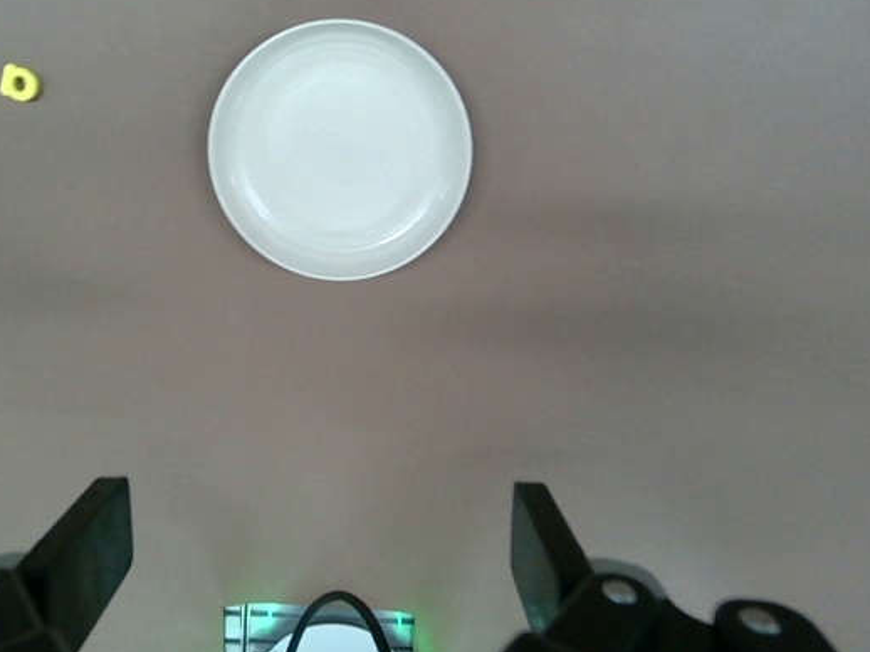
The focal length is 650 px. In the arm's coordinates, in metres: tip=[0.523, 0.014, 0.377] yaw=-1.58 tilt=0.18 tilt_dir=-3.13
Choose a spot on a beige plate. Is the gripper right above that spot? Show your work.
Beige plate: at (341, 148)
Where the gripper would land: (349, 197)
Offset right in the image ≈ -0.005 m
Offset up in the image ≈ 0.040 m
Image right, in the arm's axes = (cos(yaw), sin(yaw)) = (cos(-1.58), sin(-1.58)) = (-0.009, -1.000)
Image up, in the arm's axes = (-sin(yaw), cos(yaw)) = (1.000, -0.009)
Move = offset right * image right + offset up * image up = -0.005 * (-0.009, -1.000) + 0.040 * (1.000, -0.009) = (0.040, 0.005) m
Target = tip + move = (0.523, 0.014) + (0.040, 0.005) = (0.563, 0.019) m
Length of the move = sqrt(0.040^2 + 0.005^2) = 0.040 m
Lined up (within 0.02 m)? 0.040 >= 0.02, so no
